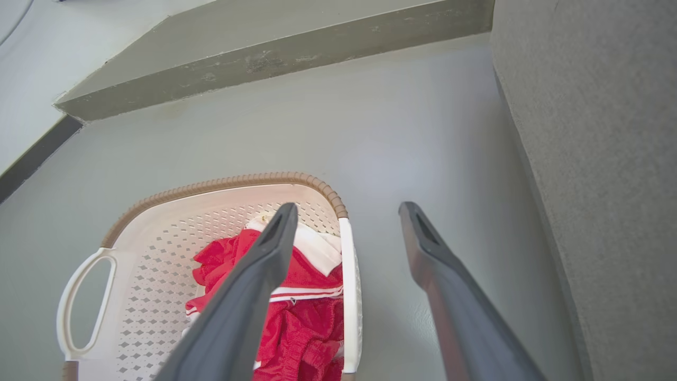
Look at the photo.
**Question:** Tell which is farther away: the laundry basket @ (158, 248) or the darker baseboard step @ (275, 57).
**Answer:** The darker baseboard step

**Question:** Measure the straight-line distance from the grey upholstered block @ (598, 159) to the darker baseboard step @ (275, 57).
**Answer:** About 521 millimeters

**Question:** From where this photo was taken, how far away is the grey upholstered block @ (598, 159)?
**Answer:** About 147 millimeters

